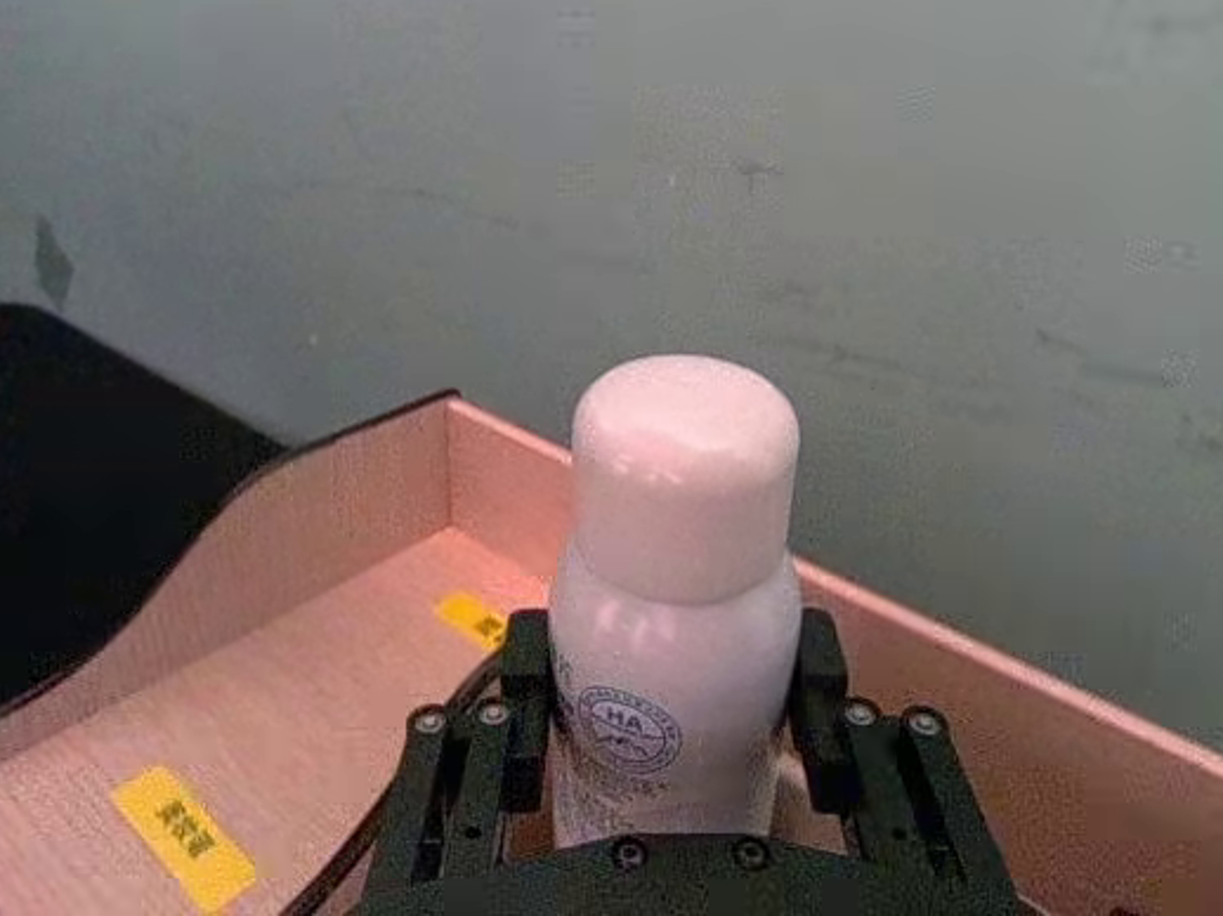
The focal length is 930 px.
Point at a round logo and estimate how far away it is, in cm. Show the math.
Position in the image: (629, 733)
Edges: (579, 708), (674, 755)
Span in the image = sqrt((674 - 579)^2 + (755 - 708)^2) = 106 px
True span ≈ 1.6 cm
Distance from the camera = focal length * true span / span in the image = 930 * 1.6 / 106 = 14.0 cm
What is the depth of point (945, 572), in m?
0.328
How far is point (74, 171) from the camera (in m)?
0.651
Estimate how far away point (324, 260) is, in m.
0.500
